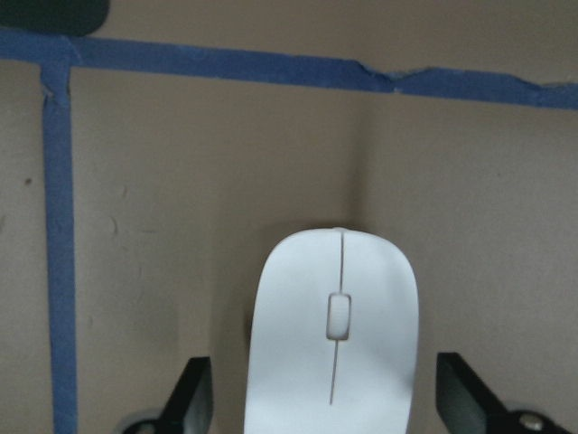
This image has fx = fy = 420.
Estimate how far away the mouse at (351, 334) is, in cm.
14.6
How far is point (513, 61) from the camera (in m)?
0.146
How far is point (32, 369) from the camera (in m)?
0.167
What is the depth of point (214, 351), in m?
0.166
